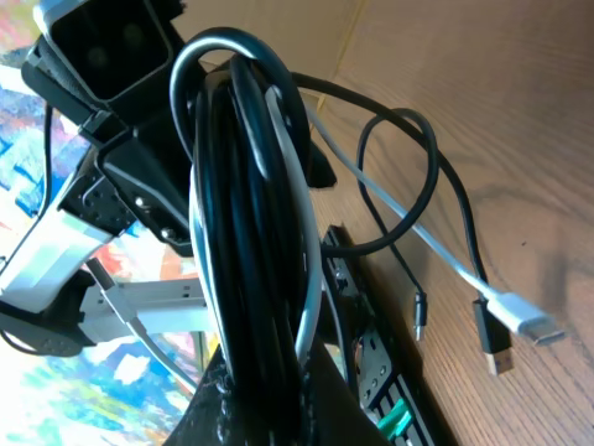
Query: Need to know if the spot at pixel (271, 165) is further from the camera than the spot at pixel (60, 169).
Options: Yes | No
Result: No
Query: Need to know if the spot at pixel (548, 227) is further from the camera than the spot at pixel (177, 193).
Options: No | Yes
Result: Yes
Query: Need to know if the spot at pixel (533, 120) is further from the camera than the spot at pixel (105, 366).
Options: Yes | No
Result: No
